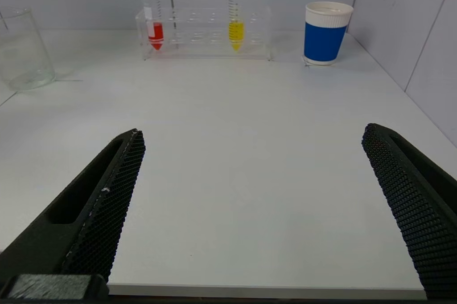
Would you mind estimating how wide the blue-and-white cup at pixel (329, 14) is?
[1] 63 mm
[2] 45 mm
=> 1
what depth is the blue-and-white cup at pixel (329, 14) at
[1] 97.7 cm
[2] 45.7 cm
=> 2
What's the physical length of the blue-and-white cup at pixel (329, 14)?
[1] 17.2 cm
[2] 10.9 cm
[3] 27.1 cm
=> 2
